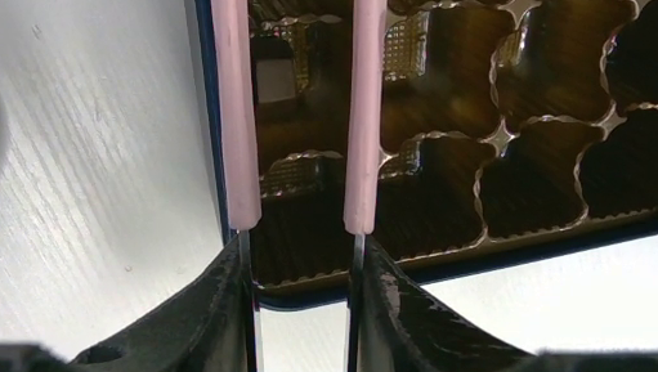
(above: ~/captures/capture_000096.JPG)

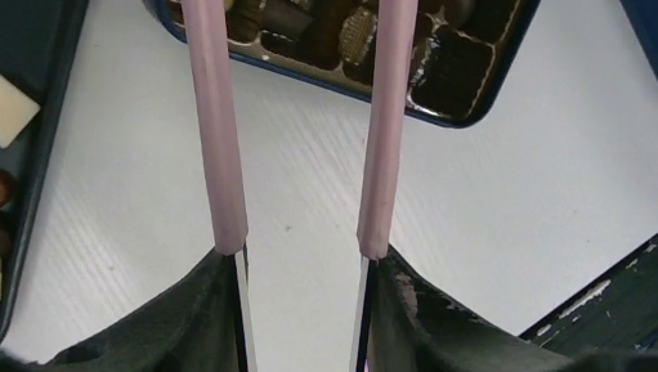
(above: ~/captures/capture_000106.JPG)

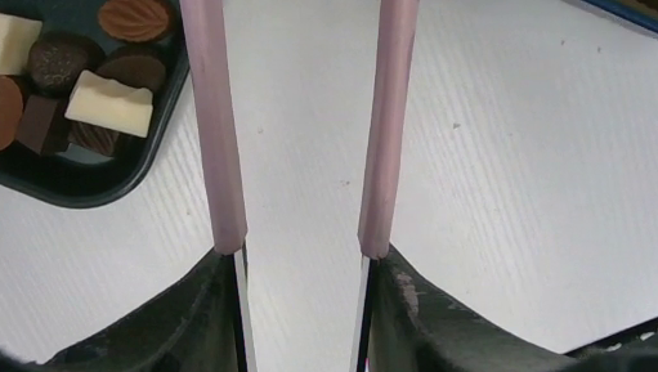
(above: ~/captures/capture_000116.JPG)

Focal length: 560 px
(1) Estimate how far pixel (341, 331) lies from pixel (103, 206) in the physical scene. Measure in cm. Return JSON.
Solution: {"value_cm": 14.5}
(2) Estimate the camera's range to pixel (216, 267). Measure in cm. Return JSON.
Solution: {"value_cm": 11.4}
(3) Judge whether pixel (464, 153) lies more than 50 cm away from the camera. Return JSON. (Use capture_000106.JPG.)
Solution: {"value": false}
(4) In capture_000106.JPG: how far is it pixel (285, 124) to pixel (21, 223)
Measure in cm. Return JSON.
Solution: {"value_cm": 15.0}
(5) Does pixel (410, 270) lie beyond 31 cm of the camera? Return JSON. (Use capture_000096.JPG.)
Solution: {"value": false}
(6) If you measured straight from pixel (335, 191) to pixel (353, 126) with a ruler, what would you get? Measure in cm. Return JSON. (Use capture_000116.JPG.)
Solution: {"value_cm": 3.5}
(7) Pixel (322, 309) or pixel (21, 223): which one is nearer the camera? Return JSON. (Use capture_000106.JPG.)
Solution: {"value": "pixel (21, 223)"}
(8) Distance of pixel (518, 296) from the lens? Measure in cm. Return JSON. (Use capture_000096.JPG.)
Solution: {"value_cm": 28.0}
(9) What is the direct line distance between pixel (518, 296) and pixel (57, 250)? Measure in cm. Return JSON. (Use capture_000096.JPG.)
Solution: {"value_cm": 21.3}
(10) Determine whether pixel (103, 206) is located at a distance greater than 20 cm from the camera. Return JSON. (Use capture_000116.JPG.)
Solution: {"value": true}
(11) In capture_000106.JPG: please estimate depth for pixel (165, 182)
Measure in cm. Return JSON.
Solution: {"value_cm": 31.2}
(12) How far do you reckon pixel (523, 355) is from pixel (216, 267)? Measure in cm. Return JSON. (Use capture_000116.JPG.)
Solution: {"value_cm": 6.4}
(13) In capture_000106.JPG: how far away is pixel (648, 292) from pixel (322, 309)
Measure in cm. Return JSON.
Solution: {"value_cm": 24.6}
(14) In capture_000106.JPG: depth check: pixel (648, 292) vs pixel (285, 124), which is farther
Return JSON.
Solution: {"value": "pixel (648, 292)"}
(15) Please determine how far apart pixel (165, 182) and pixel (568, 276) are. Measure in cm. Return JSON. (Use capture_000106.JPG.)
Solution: {"value_cm": 27.9}
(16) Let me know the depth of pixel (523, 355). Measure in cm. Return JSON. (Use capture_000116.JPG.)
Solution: {"value_cm": 7.2}
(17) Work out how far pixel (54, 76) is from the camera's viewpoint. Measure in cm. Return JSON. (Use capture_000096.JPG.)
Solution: {"value_cm": 19.7}
